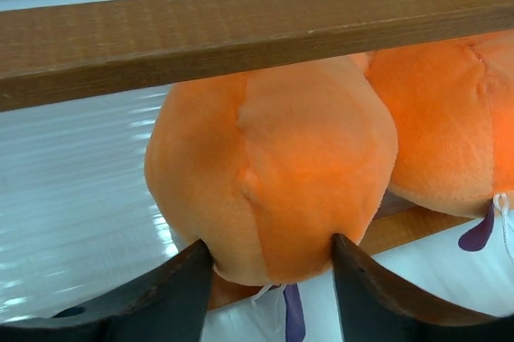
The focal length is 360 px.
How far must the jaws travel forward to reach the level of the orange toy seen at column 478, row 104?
About 4.6 centimetres

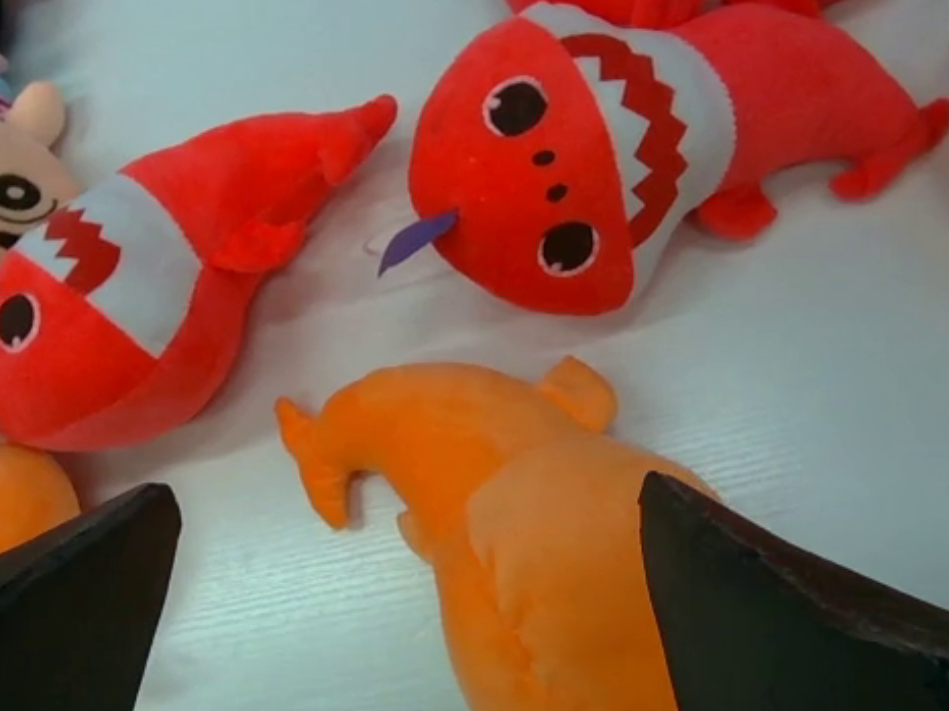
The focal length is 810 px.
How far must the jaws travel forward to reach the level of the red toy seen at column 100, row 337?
About 13.9 centimetres

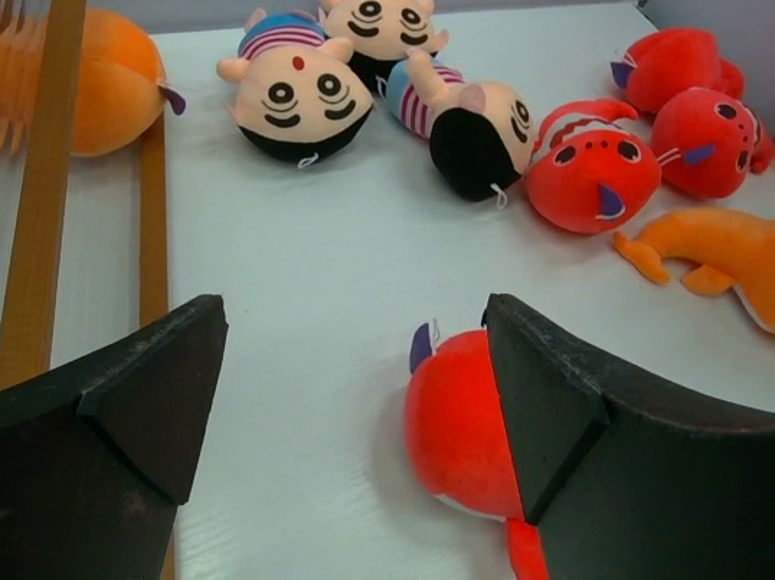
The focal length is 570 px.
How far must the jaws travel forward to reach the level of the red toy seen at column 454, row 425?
About 4.6 centimetres

